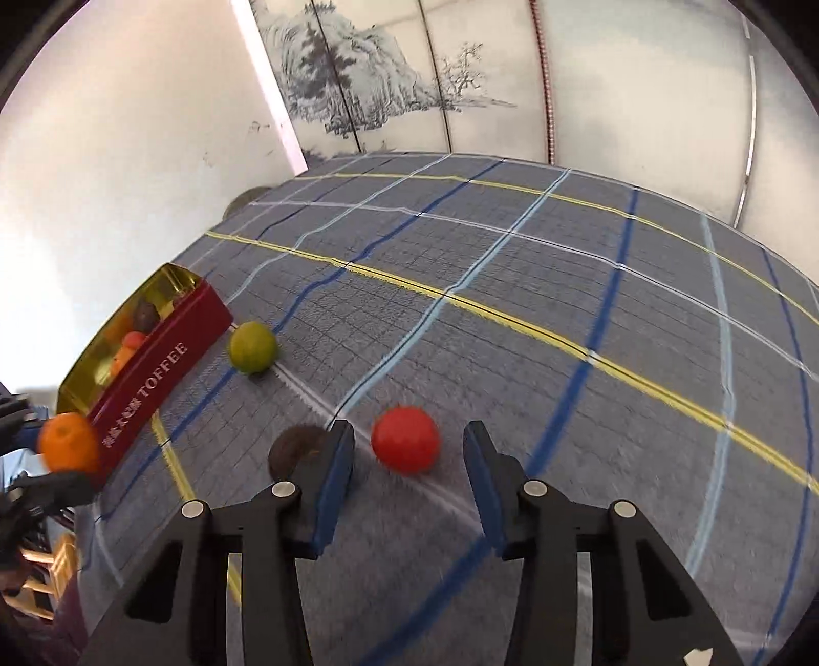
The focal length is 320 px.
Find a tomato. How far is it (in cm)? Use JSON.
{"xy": [406, 439], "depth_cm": 12.8}
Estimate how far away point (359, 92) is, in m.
0.97
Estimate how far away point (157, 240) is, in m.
1.15
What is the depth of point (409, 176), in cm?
41.0
